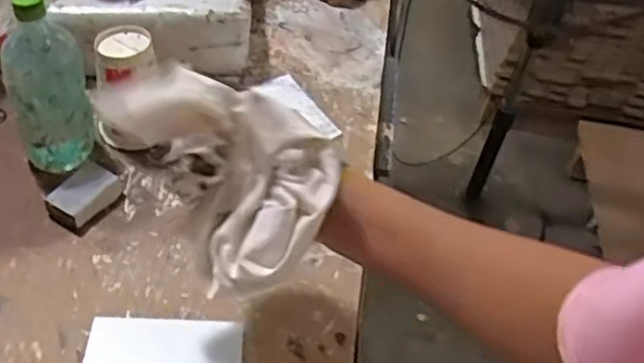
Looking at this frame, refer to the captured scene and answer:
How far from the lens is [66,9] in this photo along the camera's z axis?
0.82 meters

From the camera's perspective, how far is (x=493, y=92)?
202.9 centimetres

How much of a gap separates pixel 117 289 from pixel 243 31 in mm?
357

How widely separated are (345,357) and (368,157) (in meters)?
0.25

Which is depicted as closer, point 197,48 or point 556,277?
point 556,277

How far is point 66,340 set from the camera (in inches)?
24.53

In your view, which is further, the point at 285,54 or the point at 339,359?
the point at 285,54

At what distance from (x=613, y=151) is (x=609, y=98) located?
0.457 feet

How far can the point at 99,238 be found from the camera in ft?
2.31

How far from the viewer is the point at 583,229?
177.8 cm

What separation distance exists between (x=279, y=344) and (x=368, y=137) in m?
0.29

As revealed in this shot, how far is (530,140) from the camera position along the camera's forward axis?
1.95 metres

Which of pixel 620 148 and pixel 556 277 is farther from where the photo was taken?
pixel 620 148

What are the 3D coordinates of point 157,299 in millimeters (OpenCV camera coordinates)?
(-155, 111, 661)

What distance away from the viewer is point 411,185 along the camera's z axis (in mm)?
1788

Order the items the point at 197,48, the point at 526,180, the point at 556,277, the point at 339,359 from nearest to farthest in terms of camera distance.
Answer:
the point at 556,277, the point at 339,359, the point at 197,48, the point at 526,180

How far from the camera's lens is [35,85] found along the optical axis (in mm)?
682

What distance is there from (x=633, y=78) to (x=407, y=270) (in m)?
1.63

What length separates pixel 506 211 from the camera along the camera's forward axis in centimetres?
183.4

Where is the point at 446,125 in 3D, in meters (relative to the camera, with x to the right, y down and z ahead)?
(0.356, -0.165, 2.110)

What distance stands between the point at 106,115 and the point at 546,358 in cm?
34.7

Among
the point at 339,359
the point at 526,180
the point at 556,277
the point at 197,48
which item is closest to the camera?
the point at 556,277

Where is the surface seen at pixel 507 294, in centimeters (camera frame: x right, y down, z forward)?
(12.5, 7.6, 51.1)
